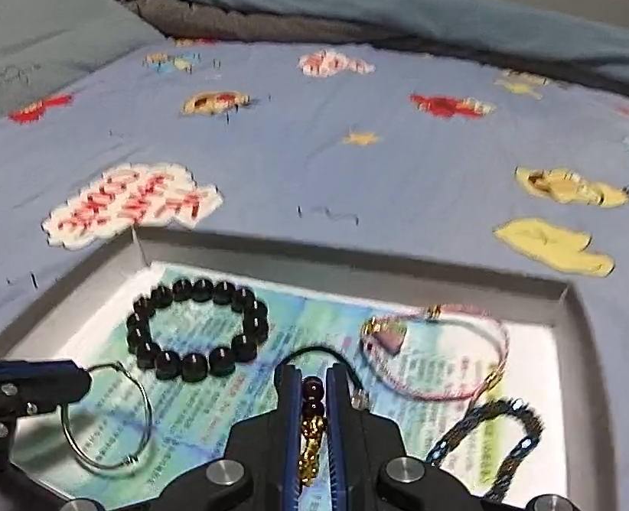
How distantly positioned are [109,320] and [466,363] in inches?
8.44

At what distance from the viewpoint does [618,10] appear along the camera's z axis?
1.59 meters

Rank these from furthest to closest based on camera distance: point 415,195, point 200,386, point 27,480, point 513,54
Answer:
point 513,54 → point 415,195 → point 200,386 → point 27,480

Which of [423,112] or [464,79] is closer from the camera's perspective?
[423,112]

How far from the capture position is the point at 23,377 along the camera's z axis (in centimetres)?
16.2

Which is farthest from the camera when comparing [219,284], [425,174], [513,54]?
[513,54]

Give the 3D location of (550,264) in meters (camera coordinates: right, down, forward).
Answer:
(0.173, 0.006, 0.315)

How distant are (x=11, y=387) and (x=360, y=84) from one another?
2.332 feet

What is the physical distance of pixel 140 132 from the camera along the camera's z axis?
0.56 metres

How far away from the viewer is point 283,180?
439mm

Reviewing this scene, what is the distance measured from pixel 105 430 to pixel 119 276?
0.13m

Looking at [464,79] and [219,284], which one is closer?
[219,284]

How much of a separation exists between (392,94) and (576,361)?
1.884 ft

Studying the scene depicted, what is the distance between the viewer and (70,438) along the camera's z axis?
196 millimetres

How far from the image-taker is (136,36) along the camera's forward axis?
1024mm

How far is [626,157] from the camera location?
515mm

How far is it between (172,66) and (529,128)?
2.108ft

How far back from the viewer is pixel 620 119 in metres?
0.66

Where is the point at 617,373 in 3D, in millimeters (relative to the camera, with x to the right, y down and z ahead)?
(173, 66, 222)

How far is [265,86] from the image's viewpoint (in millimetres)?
718

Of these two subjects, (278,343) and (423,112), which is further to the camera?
(423,112)

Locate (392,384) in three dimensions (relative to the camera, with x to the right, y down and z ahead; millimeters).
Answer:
(40, 65, 230)

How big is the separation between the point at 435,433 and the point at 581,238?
0.787ft
